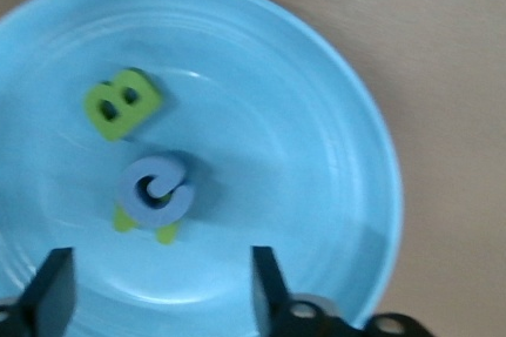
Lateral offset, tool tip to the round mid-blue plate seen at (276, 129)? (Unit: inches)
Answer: right by 1.8in
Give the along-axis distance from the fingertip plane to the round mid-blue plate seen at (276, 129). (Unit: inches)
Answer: approximately 1.2in
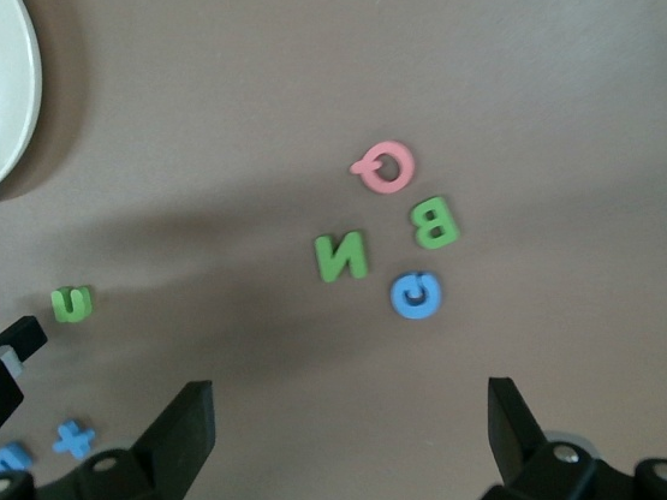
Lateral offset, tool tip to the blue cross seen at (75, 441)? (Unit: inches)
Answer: left by 8.6in
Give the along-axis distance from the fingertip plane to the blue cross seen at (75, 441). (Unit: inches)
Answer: approximately 6.7in
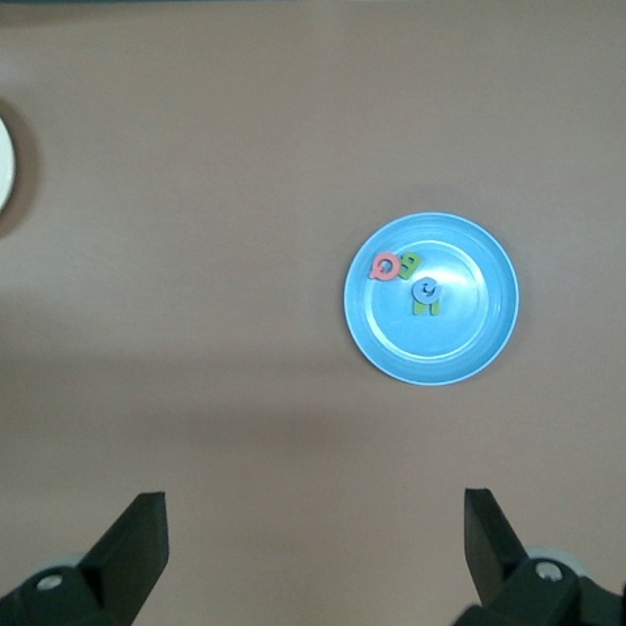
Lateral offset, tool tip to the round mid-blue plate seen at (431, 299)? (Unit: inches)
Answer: right by 4.3in
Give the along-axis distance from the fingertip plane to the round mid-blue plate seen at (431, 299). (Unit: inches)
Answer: approximately 16.9in
